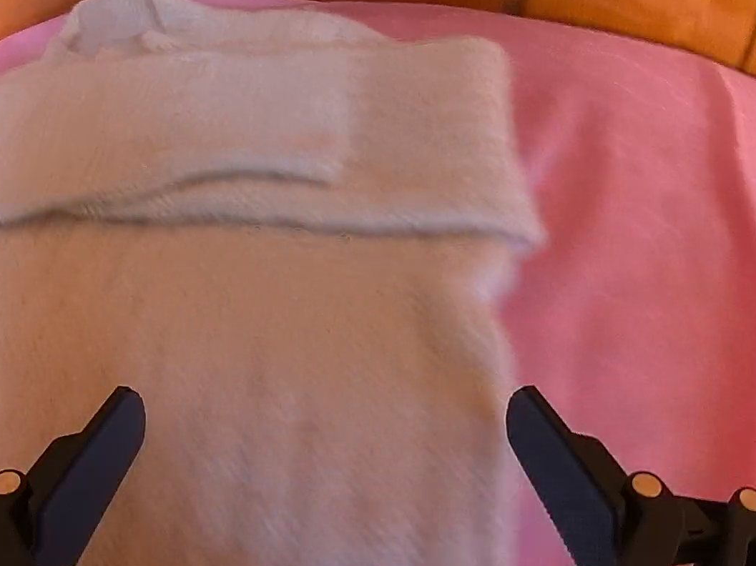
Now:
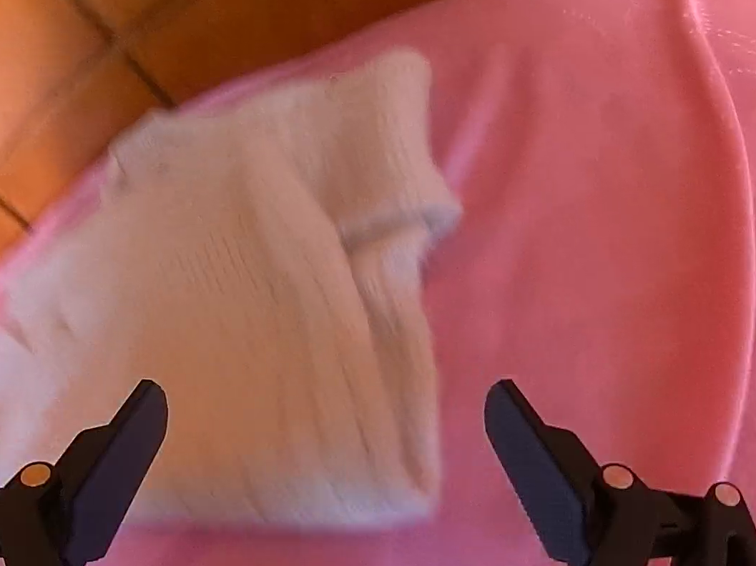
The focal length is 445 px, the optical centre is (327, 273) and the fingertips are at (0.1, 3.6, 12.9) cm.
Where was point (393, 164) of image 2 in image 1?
[488, 157]
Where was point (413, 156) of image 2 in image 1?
[505, 158]
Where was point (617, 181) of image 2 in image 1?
[670, 271]
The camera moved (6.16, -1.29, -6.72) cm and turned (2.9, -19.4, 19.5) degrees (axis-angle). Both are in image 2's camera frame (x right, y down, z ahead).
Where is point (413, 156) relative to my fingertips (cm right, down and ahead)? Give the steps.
In image 1: (505, 158)
Lens distortion: noticeable, but triangulation still works here
With the camera's turn undone = (505, 158) rotated by (-2.9, 19.4, -19.5) degrees = (647, 69)
Disparity in x = 647 - 413 = 234 px
Pixels from centre = 647 - 327 = 320 px
Depth = (focal length * move right - pixels from centre * move ahead) / disparity = (445 * 6.16 - 320 * (-6.72)) / 234 = (2741.2 - (-2150.4)) / 234 = 4891.6 / 234 = 20.9 cm
Right of the camera ~ 4.2 cm
Down from the camera ~ -5.8 cm
From the fingertips = (right, down, depth) - fingertips = (4.2, -5.8, 20.9) - (0.1, 3.6, 12.9) = (4.1, -9.4, 8.0) cm
Between the fingers? no
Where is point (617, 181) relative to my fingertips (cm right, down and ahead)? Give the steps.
In image 1: (670, 271)
Lens distortion: too large to triangulate
Depth by eye ~ 16.7 cm
Right of the camera ~ 13.2 cm
Down from the camera ~ -4.2 cm
From the fingertips = (right, down, depth) - fingertips = (13.2, -4.2, 16.7) - (0.1, 3.6, 12.9) = (13.1, -7.8, 3.8) cm
Between the fingers? no
